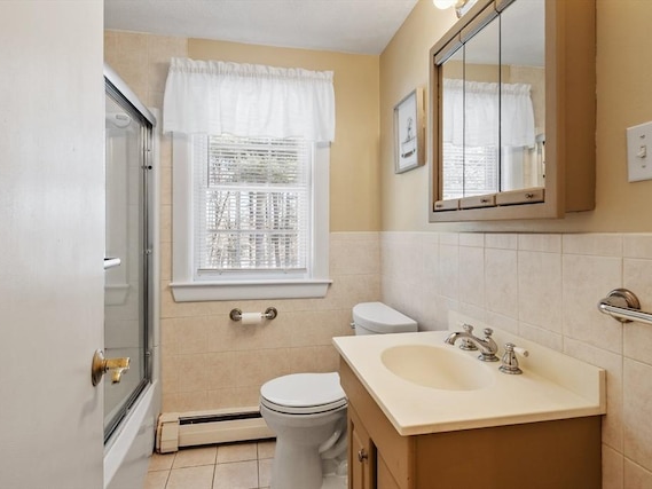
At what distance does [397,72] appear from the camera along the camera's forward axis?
2204mm

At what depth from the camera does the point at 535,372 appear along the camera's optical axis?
3.65 feet

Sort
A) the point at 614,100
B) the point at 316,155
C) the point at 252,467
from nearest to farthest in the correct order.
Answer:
the point at 614,100, the point at 252,467, the point at 316,155

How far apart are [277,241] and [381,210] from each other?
688mm

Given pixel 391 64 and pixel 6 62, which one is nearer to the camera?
pixel 6 62

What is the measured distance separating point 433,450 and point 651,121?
0.84m

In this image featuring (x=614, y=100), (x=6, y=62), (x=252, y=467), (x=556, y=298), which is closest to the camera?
(x=6, y=62)

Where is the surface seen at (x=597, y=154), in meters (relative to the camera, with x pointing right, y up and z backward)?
(0.66, 0.22, -0.93)

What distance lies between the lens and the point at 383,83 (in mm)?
2433

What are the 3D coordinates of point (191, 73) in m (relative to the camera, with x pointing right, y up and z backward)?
(-0.77, 0.98, -2.23)

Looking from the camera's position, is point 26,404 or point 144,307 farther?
point 144,307

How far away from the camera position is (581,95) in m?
0.93

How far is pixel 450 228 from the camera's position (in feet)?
5.32

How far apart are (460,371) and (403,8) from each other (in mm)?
1781

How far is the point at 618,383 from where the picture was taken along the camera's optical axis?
0.88 meters

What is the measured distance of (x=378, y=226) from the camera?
251 cm

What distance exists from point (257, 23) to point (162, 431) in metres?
2.31

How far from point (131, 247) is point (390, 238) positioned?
1.43m

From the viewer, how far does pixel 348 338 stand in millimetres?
1461

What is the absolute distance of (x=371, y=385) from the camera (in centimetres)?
104

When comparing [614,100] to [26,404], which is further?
[614,100]

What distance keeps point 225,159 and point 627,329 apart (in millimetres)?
2109

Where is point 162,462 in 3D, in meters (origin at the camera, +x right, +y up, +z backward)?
(-0.88, -1.17, -2.09)
